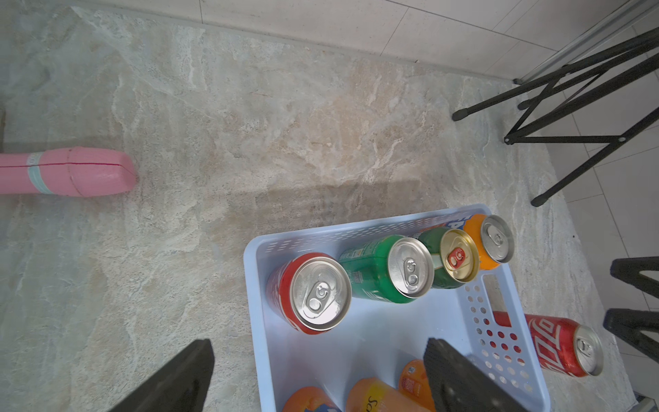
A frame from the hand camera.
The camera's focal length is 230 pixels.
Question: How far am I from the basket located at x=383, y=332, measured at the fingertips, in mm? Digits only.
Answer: 251

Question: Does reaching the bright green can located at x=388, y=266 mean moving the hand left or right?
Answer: right

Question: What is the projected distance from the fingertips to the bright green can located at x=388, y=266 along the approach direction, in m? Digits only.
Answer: 0.10

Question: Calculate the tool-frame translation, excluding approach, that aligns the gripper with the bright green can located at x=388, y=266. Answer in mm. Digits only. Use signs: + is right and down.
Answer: (62, 45)

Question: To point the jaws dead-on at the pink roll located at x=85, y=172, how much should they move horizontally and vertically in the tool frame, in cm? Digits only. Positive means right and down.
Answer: (-21, -3)

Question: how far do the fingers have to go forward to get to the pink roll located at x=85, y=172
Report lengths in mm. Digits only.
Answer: 141

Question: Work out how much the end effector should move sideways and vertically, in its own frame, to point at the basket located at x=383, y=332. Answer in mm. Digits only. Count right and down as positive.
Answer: (85, 183)

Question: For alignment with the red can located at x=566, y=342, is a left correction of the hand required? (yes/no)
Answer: No

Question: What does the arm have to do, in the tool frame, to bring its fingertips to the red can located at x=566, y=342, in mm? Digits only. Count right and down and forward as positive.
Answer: (295, 161, 118)

